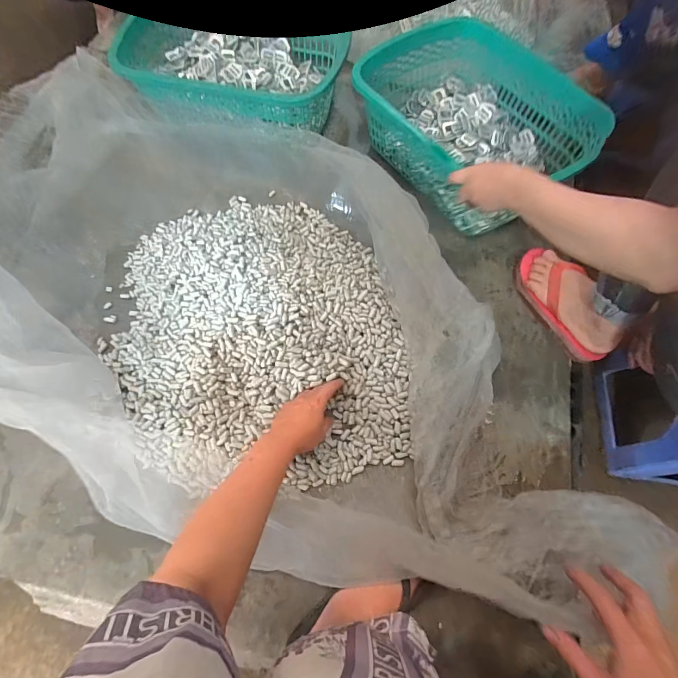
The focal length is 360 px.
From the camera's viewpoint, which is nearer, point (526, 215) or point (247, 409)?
point (526, 215)

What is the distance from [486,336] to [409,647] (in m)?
0.42

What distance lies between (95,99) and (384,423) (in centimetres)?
90.2

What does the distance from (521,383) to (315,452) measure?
1.232 ft

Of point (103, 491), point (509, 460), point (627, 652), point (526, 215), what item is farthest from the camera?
point (509, 460)

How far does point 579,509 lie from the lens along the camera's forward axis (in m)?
0.45

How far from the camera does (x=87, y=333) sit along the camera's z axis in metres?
0.65

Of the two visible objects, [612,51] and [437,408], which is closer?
[437,408]

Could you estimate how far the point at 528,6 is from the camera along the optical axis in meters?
0.94

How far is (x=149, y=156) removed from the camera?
30.66 inches

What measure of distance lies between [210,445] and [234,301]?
0.783 feet

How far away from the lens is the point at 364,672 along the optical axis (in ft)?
0.68

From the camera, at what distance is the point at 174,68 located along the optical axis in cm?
80.8

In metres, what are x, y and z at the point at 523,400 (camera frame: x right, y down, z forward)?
(0.320, 0.107, 0.615)

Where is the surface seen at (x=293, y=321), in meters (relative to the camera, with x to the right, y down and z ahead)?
(-0.078, -0.030, 0.612)

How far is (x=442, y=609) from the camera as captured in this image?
494 millimetres

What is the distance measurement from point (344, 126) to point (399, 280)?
1.484 ft

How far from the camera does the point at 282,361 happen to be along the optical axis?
1.933 feet

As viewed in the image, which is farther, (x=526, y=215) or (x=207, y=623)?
(x=526, y=215)

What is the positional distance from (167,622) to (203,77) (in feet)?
3.15

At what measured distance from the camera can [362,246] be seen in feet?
2.34

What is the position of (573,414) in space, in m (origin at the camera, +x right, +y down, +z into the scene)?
(0.400, 0.129, 0.605)

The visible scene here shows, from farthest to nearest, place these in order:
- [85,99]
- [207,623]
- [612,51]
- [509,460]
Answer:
[85,99] > [612,51] > [509,460] > [207,623]
